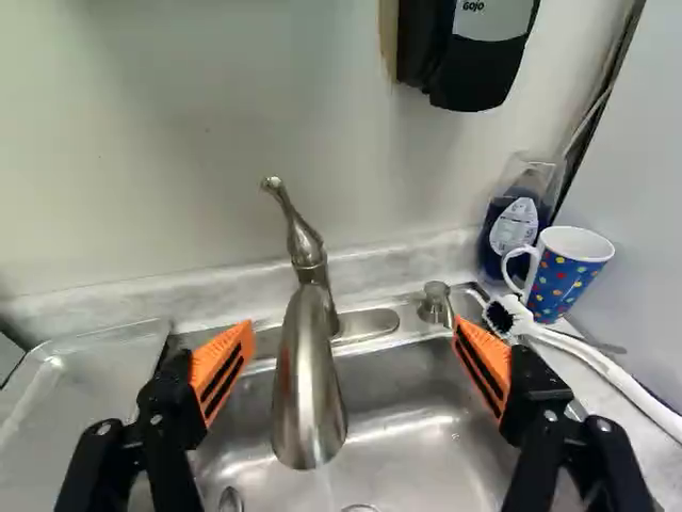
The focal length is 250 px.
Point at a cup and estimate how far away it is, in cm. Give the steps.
Pixel: (566, 280)
Edges: (539, 237), (582, 293)
Size in the image = sqrt((582 - 539)^2 + (293 - 237)^2) = 71 px
Physical size: about 9.9 cm
Distance = focal length * physical size / size in the image = 250 * 9.9 / 71 = 34.9 cm
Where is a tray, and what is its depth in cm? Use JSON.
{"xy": [101, 369], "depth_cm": 39.4}
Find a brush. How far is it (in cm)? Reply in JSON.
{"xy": [596, 360], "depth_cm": 34.3}
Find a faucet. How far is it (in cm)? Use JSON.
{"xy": [309, 394], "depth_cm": 16.3}
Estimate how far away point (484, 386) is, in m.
0.14
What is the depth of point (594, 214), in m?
0.36
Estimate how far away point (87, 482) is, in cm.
8.0
